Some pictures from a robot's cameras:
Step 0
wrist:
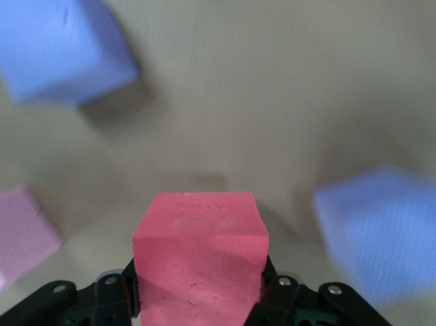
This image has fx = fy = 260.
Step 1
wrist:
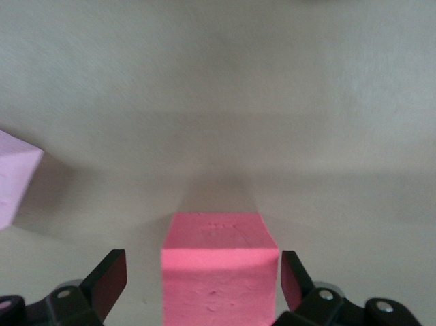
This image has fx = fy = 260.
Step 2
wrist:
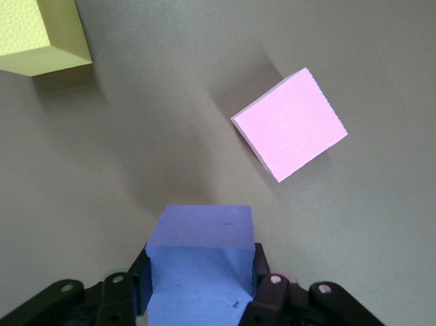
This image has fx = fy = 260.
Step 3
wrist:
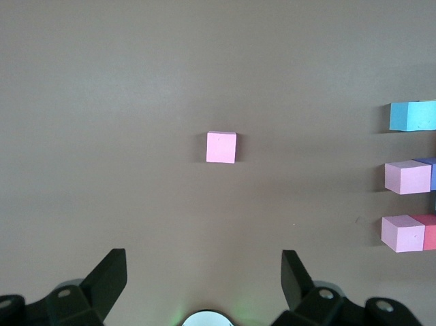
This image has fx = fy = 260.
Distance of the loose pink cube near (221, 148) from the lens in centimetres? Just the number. 55.7
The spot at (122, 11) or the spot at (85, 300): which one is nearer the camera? spot at (85, 300)
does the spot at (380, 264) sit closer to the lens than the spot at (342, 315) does no
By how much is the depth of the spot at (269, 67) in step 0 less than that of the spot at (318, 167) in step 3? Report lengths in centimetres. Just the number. 42.3
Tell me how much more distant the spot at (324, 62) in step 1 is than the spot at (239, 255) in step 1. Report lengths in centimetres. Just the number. 4.2
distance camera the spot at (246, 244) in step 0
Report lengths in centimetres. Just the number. 11.6
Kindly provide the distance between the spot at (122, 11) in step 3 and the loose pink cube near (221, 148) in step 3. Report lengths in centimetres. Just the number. 36.6
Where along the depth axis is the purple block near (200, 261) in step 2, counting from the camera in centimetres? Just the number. 13.5
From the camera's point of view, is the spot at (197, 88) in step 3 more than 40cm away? yes
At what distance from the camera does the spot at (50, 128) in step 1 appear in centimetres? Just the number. 17.8
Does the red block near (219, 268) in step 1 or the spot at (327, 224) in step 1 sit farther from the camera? spot at (327, 224) in step 1
